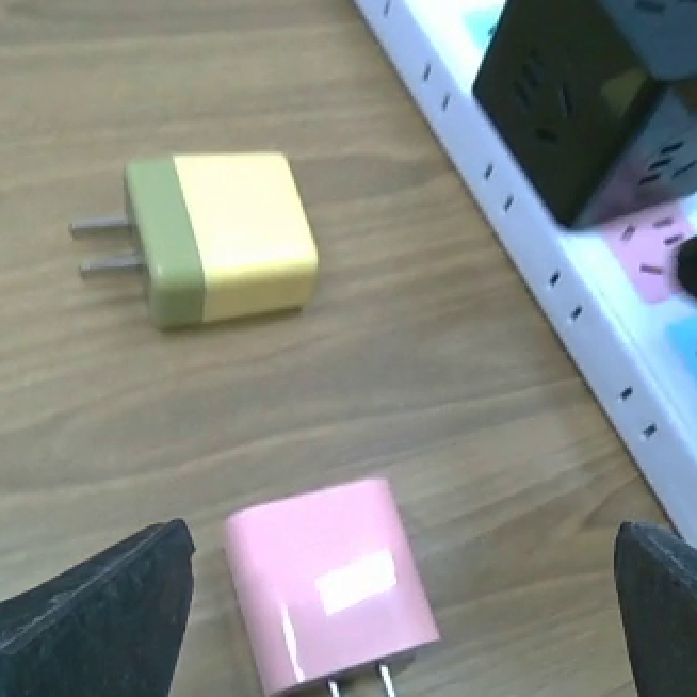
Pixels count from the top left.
<question>Would the horizontal pixel coordinate of the centre be smaller than that of the plug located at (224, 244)?</question>
<answer>no</answer>
<question>To guard the black adapter cube located at (646, 41) against a sideways collision with the plug, on which side of the black adapter cube located at (646, 41) should a bumper go, right or left?</question>
<answer>left</answer>
<question>Would the test x < width / 2 evaluate to true for the black adapter cube located at (646, 41)?</question>
<answer>no</answer>
